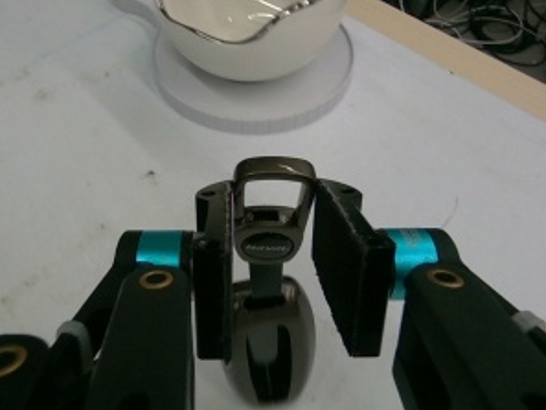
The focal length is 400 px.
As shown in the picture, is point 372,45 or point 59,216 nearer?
point 59,216

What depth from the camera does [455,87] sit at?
338mm

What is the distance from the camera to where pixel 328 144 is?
29.8 centimetres

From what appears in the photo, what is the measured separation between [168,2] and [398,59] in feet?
0.653

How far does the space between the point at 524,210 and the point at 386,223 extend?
3.68 inches

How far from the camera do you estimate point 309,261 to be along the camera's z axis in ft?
0.818

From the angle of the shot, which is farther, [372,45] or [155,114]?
[372,45]

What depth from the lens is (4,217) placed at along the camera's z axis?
24.7 centimetres

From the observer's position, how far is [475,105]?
0.328 metres

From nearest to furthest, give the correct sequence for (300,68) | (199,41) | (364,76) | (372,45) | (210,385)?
(210,385)
(199,41)
(300,68)
(364,76)
(372,45)

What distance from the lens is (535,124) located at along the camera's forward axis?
0.321 metres

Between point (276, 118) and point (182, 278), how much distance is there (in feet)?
0.789

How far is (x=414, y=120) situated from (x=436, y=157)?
3.6 centimetres

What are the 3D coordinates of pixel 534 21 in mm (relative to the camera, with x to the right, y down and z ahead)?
(934, -664, 1524)

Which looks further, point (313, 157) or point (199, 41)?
point (313, 157)

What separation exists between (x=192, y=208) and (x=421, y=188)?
15.6 cm

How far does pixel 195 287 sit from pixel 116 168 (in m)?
0.227

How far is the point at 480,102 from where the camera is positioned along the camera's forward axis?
1.086 ft

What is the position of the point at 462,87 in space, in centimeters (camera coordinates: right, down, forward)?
(15.2, -9.6, 33.8)

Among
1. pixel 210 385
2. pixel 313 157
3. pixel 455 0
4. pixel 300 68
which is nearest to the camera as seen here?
pixel 210 385

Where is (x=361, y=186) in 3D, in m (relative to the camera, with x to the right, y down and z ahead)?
(0.059, -0.013, 0.280)

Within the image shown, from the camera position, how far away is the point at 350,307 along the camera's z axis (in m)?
0.080

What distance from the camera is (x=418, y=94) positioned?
33.1 centimetres
